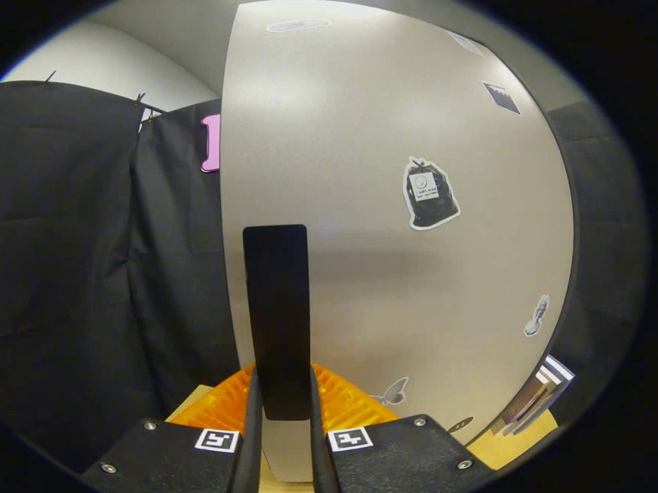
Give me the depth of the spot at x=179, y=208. It's roughly 32.7 inches from the lens.
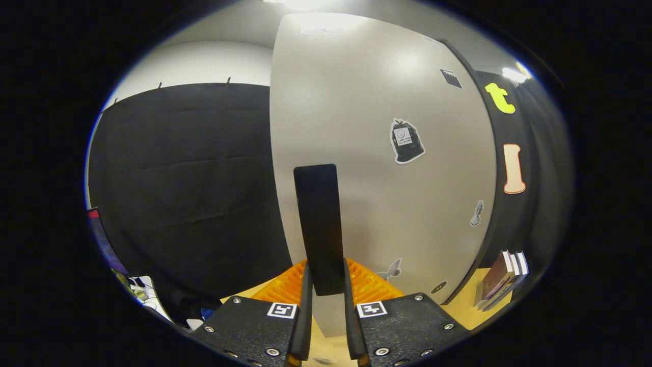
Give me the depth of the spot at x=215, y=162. It's roughly 31.6 inches from the lens.
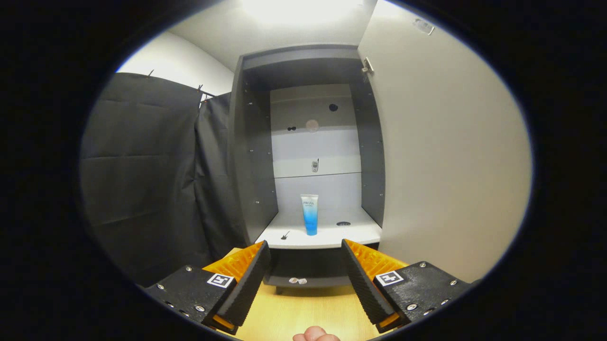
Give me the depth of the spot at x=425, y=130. It's roughly 6.6 inches from the lens.
